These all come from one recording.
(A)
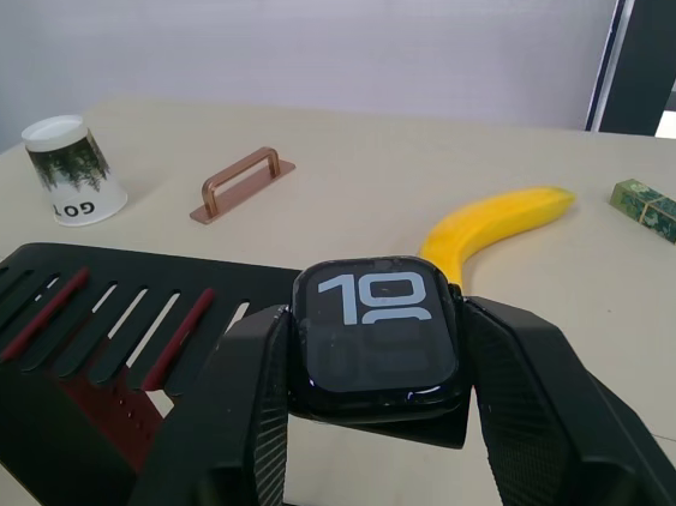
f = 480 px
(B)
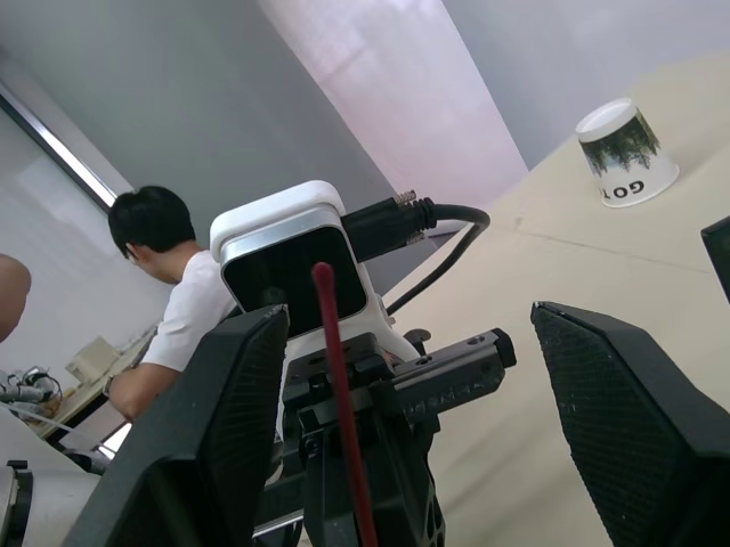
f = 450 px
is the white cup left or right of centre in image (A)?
Left

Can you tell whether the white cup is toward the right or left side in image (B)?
Right

